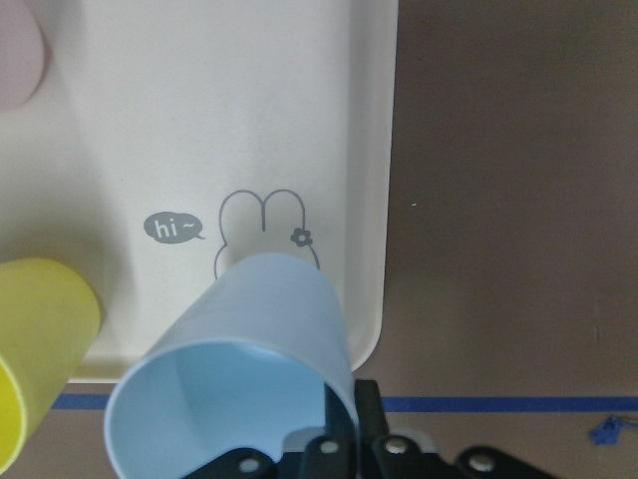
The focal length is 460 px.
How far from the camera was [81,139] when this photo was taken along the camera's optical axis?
21.5cm

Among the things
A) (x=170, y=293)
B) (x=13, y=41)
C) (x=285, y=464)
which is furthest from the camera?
(x=170, y=293)

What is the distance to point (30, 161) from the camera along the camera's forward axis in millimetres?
218

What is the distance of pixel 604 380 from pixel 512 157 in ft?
0.459

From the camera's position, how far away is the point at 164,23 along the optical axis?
0.201 metres

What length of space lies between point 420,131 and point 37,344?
0.184m

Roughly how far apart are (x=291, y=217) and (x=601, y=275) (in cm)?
16.3

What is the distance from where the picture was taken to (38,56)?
20.0 centimetres

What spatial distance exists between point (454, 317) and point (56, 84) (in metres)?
0.223

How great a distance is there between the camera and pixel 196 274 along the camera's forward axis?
0.772 feet

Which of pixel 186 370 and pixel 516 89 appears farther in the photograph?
pixel 516 89

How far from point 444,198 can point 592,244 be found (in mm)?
81

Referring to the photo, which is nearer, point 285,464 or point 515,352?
point 285,464

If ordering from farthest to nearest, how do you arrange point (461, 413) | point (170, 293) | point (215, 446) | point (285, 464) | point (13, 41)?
1. point (461, 413)
2. point (170, 293)
3. point (13, 41)
4. point (215, 446)
5. point (285, 464)

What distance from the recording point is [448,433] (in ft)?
0.870

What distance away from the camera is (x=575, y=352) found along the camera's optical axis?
0.252 meters

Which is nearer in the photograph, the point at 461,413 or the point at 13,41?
the point at 13,41

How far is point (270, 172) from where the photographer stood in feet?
0.724

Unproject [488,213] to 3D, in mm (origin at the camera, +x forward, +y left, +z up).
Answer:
(229, -83, 14)

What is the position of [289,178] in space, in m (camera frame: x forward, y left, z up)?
(0.221, 0.015, 0.030)

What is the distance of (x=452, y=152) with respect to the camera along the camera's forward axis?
22.1 cm

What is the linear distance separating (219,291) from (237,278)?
1.3 centimetres

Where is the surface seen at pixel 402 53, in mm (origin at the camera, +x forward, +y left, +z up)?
(208, -36, 85)
